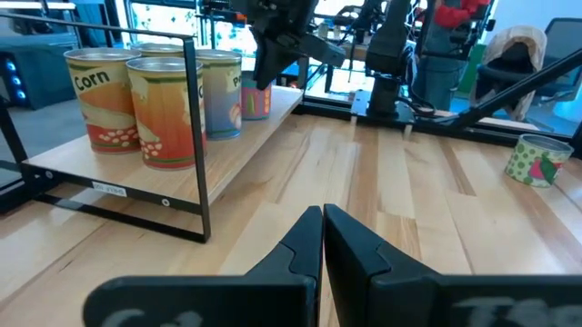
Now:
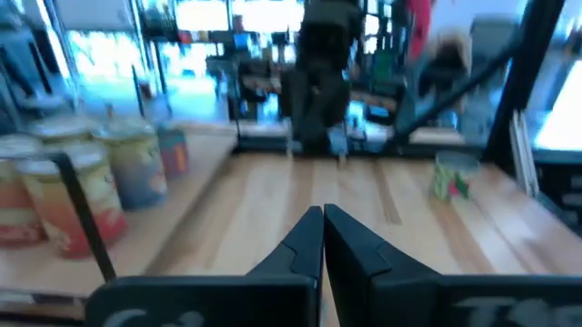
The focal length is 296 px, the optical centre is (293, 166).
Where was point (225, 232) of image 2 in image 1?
[293, 175]
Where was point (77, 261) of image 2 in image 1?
[164, 170]
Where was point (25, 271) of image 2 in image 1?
[119, 170]
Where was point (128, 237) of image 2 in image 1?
[208, 158]
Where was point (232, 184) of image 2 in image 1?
[296, 137]
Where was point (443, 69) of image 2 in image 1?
[507, 69]
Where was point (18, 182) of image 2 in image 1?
[122, 85]
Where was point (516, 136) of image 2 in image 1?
out of view
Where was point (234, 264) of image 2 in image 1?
[299, 205]
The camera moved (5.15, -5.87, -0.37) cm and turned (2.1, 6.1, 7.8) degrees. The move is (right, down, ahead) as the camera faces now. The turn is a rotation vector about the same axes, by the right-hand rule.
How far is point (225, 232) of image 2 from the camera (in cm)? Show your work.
Match in image 1: (293, 175)
Lens distortion: small
Corrected for the turn = (293, 175) rotated by (-2.1, -6.1, -7.8) degrees = (263, 188)
Shift in y = 188 - 232 = -44 px
Pixels from centre = 188 - 166 = 22 px
Depth = (focal length · move down - pixels from centre · move ahead) / shift = (296 · (-5.87) - 22 · (-0.37)) / (-44) = (-1737.52 - (-8.14)) / (-44) = -1729.38 / (-44) = 39.3 cm
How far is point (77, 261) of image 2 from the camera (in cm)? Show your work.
Match in image 1: (164, 170)
Lens distortion: small
Corrected for the turn = (164, 170) rotated by (-2.1, -6.1, -7.8) degrees = (127, 202)
Shift in y = 202 - 261 = -59 px
Pixels from centre = 202 - 166 = 36 px
Depth = (focal length · move down - pixels from centre · move ahead) / shift = (296 · (-5.87) - 36 · (-0.37)) / (-59) = (-1737.52 - (-13.32)) / (-59) = -1724.2 / (-59) = 29.2 cm
